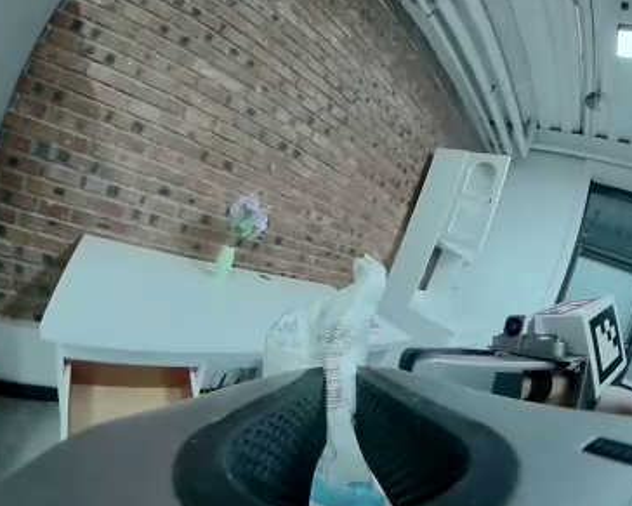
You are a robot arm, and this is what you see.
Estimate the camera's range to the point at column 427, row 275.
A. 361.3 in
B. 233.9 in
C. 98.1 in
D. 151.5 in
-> C
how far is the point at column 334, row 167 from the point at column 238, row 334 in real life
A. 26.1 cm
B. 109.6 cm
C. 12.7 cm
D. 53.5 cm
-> B
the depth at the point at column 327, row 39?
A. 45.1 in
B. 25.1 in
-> A
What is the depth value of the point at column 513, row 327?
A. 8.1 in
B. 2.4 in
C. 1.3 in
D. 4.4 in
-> A
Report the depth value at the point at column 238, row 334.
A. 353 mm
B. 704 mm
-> B
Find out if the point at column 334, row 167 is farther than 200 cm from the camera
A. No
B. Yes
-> A
